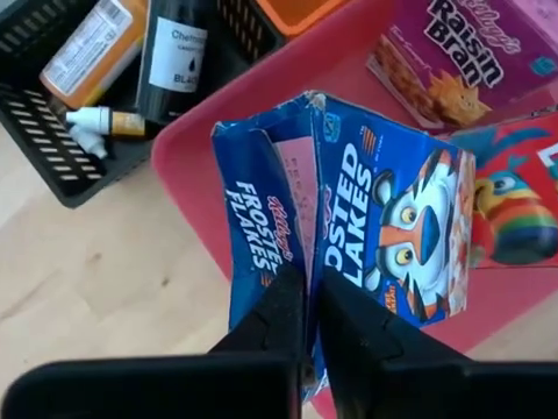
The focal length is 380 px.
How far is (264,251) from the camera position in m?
0.106

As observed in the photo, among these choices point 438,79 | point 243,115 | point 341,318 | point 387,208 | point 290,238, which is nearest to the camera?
point 341,318

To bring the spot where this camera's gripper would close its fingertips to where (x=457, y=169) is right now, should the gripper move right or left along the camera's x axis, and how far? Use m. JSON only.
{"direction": "right", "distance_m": 0.063}

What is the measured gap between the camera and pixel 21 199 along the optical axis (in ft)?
0.852

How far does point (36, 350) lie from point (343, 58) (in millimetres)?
292

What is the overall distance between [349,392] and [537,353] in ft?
0.851

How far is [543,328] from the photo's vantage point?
0.854 feet

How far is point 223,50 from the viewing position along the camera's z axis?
0.842ft

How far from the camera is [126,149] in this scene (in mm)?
249

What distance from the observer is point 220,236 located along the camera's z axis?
22.0 centimetres

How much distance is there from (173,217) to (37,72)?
12.6cm

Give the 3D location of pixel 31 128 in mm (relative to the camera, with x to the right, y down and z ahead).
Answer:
(-145, -48, 218)

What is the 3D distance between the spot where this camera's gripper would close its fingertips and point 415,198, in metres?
0.051

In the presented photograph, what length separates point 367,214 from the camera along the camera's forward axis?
0.115 meters

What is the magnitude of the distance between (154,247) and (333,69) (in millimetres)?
171

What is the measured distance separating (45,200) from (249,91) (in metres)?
0.167

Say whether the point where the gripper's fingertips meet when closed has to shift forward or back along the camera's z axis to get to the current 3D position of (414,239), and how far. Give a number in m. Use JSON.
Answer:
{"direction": "forward", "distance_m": 0.023}

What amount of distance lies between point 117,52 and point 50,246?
14.0 cm

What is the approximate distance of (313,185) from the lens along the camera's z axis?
0.092m

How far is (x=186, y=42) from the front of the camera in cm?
20.9

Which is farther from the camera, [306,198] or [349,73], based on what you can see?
[349,73]

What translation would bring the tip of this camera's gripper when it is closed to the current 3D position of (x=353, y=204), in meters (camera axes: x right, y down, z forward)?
(0.013, -0.022, 0.000)

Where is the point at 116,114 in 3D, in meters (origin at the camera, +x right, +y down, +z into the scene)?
(-0.101, -0.059, 0.233)

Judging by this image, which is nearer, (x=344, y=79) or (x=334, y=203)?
(x=334, y=203)

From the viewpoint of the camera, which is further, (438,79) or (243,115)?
(243,115)

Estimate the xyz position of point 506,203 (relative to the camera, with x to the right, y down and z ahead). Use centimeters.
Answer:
(11.4, -0.3, 19.0)

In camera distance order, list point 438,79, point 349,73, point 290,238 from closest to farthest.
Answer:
point 290,238, point 438,79, point 349,73
